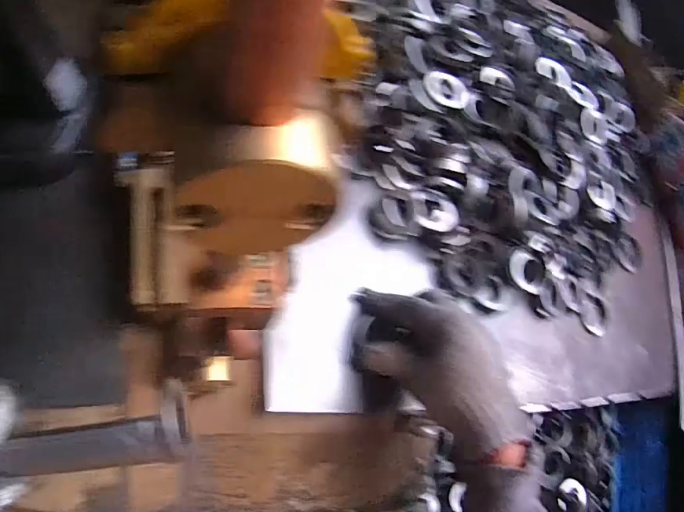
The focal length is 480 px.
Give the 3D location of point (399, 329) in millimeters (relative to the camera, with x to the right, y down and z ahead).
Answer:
(53, 62, 422)

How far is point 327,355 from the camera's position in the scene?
44.6cm

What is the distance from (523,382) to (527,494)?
22.0 centimetres

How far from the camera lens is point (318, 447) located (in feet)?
1.388

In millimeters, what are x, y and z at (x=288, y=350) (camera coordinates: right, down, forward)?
(-47, 86, 432)

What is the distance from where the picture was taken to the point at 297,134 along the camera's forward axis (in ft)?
0.431

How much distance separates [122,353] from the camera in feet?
1.258

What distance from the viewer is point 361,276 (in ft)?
1.641

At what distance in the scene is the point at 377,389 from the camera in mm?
459

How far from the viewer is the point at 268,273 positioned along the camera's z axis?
24.4cm

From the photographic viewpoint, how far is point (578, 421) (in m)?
0.698

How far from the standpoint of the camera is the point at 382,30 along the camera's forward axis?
61.5 centimetres

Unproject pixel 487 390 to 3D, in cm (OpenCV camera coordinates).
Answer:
(12.4, 10.3, 37.4)
